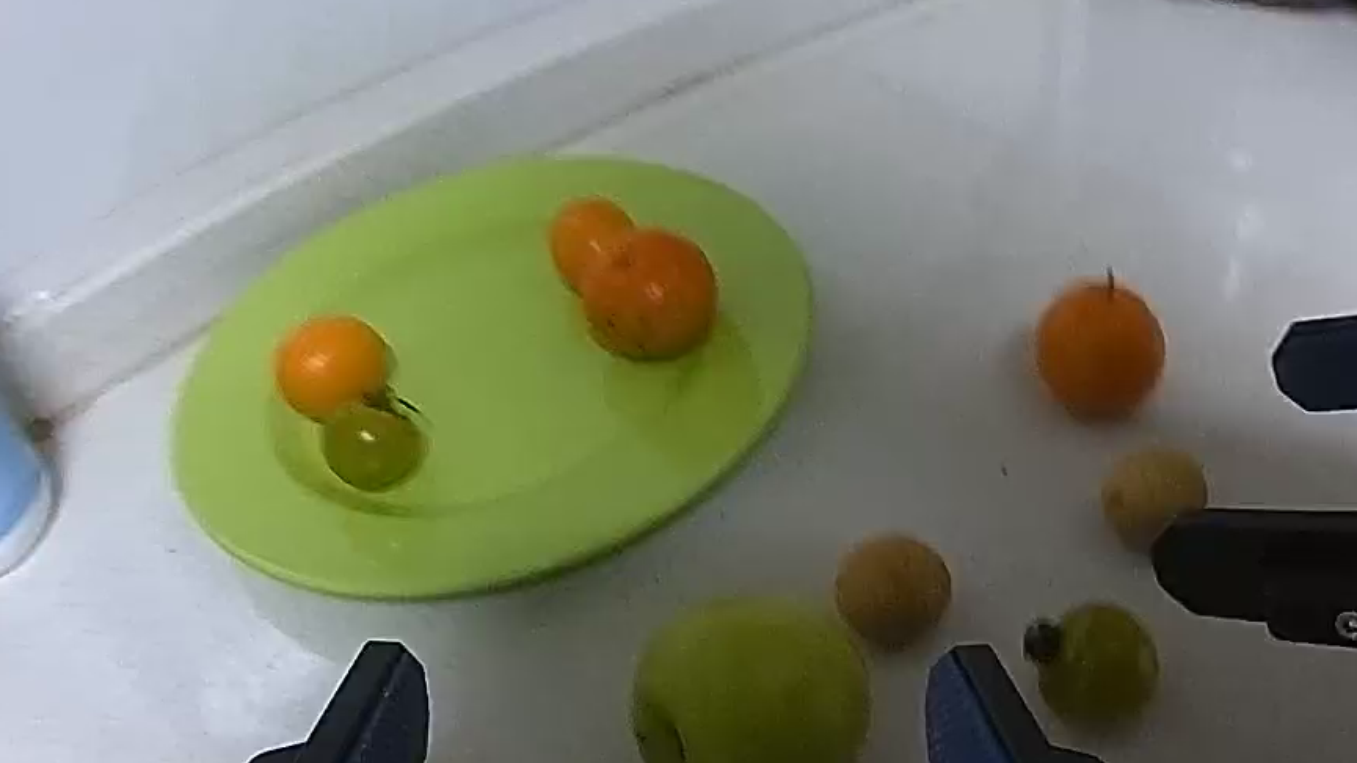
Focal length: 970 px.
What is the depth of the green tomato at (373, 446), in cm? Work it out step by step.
True span ≈ 3.1 cm
Edge pixels: (322, 446), (424, 446)
Span in the image = 424 - 322 = 102 px
Distance from the camera = focal length · true span / span in the image = 970 · 3.1 / 102 = 29.5 cm
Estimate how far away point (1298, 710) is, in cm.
19.4
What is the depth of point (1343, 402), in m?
0.159
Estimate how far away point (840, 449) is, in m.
0.282
